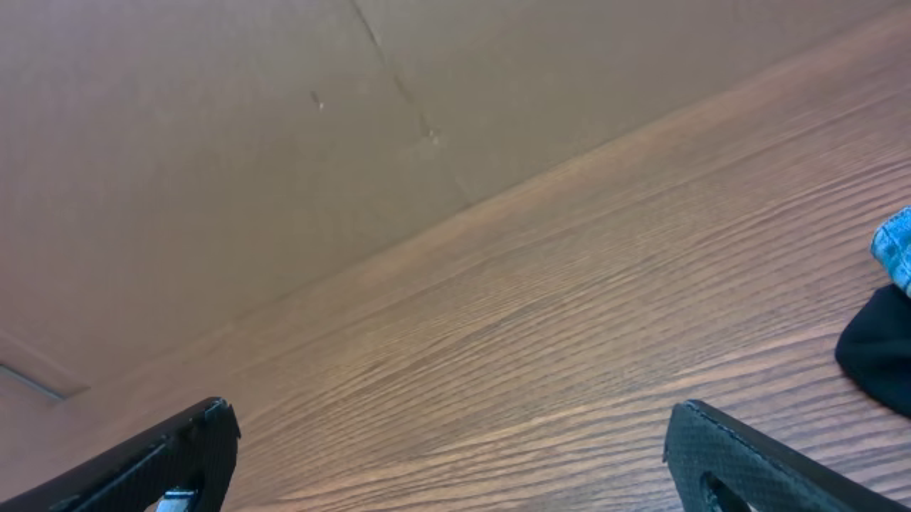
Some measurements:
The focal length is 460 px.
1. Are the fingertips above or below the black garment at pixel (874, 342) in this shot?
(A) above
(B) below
(B) below
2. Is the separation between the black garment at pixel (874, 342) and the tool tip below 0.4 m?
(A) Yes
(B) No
(A) Yes
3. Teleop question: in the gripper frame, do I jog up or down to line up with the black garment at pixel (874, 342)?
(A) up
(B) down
(B) down
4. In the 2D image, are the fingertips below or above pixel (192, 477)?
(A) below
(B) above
(B) above
